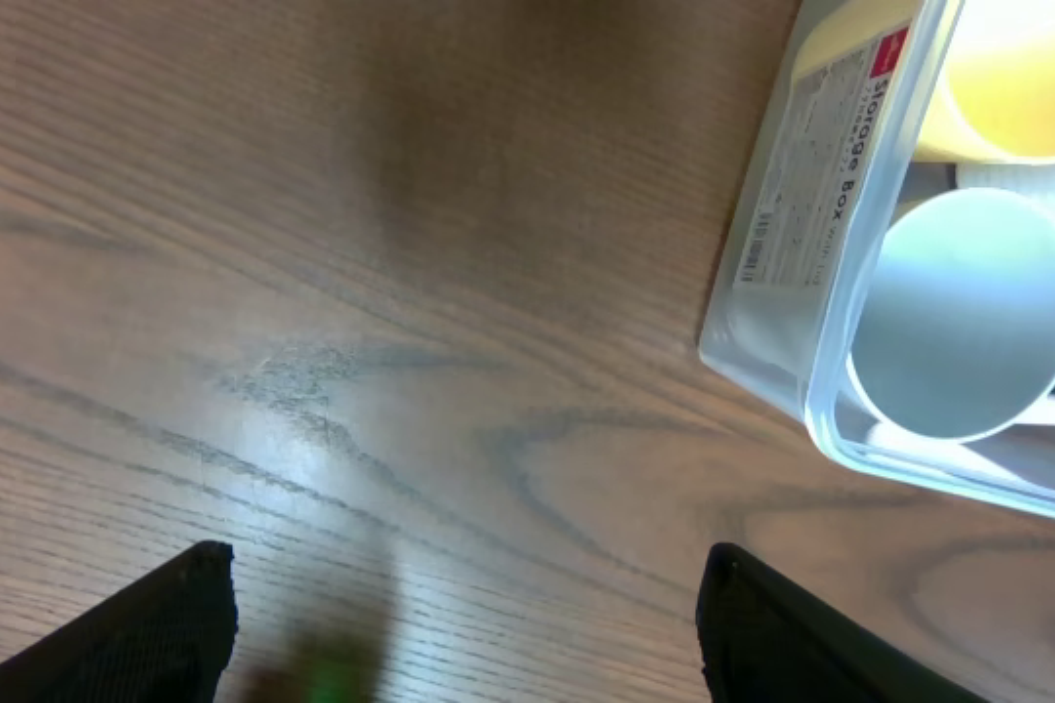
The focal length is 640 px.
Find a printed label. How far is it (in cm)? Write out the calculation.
Pixel: (811, 186)
Edges: (781, 285), (853, 52)
Apparent span = √((853 - 781)² + (285 - 52)²) = 244 px
Actual span ≈ 7.4 cm
Depth = focal length · actual span / apparent span = 640 · 7.4 / 244 = 19.4 cm
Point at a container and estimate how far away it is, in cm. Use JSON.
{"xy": [868, 47], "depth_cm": 18.5}
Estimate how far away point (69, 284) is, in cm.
24.2
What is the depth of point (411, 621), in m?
0.28
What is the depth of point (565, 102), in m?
0.25
